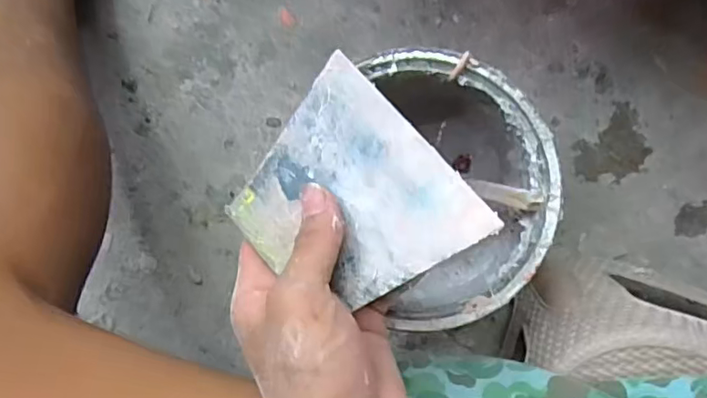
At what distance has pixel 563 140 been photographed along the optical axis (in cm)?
51.8

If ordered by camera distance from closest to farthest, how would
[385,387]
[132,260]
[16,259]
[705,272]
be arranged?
[385,387] < [16,259] < [705,272] < [132,260]

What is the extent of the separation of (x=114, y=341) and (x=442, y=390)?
0.678ft

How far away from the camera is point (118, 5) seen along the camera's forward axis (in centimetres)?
54.8

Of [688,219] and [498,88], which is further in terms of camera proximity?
[688,219]

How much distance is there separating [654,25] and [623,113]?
82 mm

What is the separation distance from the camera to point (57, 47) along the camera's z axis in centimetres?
42.2

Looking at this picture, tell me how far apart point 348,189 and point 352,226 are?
18 millimetres

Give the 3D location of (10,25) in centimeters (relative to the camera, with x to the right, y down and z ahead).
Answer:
(-25.5, -12.9, 41.3)

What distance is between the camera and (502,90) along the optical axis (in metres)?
0.322

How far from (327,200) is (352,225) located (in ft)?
0.063

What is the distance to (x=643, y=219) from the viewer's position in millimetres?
512

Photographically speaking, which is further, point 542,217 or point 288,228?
point 542,217

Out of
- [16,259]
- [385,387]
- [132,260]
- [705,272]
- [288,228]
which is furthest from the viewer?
[132,260]

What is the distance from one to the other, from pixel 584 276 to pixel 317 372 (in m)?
0.295

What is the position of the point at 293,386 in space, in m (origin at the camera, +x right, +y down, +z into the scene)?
(-0.024, 0.077, 0.228)

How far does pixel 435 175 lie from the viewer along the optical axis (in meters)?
0.264

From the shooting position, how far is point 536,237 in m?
0.329

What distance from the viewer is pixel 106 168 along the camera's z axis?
1.379ft

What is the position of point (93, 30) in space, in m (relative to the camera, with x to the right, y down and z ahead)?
(-0.254, -0.165, 0.542)

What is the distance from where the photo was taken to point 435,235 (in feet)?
0.855

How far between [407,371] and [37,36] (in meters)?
0.359

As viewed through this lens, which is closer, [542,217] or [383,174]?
[383,174]
